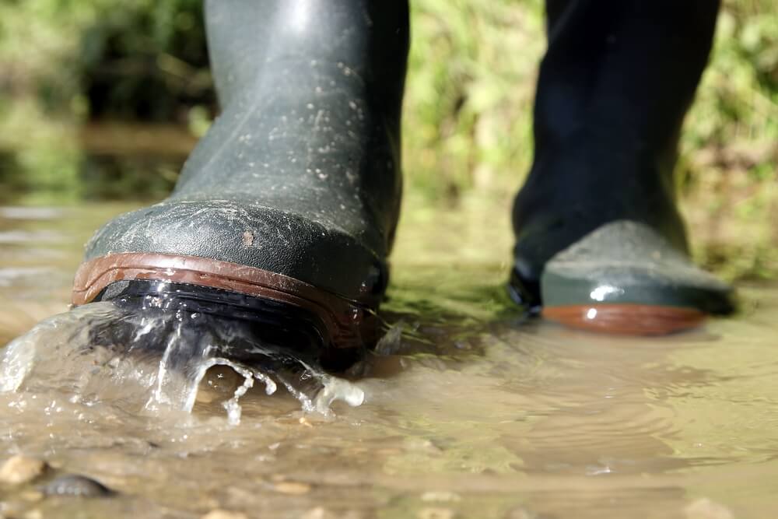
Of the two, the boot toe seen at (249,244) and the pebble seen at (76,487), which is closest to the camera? the pebble
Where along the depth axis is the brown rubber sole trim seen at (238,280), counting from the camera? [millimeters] 544 mm
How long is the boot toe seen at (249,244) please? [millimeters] 109 mm
